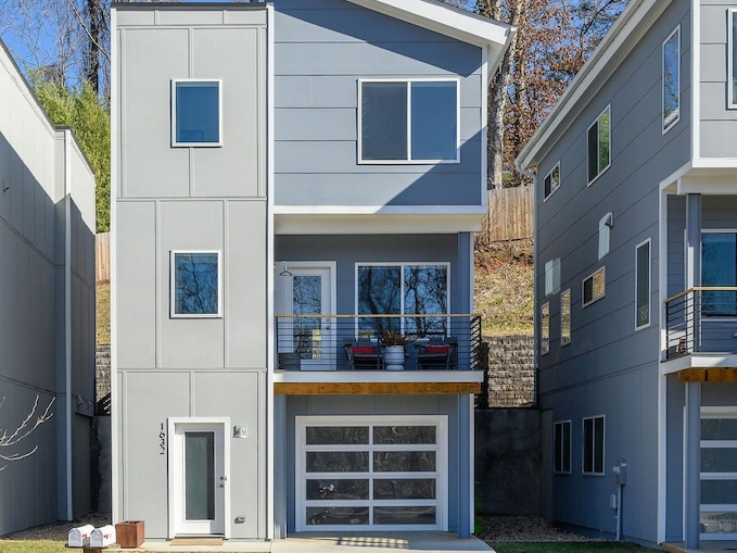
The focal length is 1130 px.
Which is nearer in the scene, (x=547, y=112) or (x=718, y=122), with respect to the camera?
(x=718, y=122)

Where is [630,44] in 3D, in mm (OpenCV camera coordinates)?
(4487, -3994, 19887)

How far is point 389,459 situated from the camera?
19.7 m

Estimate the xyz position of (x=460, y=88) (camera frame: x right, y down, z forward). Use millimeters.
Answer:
(1560, -3188, 19441)

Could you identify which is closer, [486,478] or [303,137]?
[303,137]

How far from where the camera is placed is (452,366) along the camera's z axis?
19.3m

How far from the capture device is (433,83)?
63.7 feet

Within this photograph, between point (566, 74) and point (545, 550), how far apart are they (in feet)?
84.6

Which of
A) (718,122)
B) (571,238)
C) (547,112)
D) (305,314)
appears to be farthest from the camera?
(547,112)

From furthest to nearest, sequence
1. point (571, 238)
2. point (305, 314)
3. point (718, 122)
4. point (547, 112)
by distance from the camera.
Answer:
point (547, 112) > point (571, 238) > point (305, 314) > point (718, 122)

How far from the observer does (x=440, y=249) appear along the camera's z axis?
20.5m

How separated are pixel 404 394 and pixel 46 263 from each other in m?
8.19

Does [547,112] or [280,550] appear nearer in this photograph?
[280,550]

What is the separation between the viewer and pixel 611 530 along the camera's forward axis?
65.8ft

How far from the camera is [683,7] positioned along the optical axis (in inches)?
686

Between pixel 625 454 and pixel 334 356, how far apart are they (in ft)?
17.2

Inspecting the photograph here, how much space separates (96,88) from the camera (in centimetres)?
4161

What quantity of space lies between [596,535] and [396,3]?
1006 cm

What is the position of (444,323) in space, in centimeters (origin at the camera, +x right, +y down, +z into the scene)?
(133, 82, 2006)

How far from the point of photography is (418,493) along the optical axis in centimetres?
1976

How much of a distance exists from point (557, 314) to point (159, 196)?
33.5 feet

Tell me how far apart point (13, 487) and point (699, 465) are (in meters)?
11.2

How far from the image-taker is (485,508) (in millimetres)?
25270
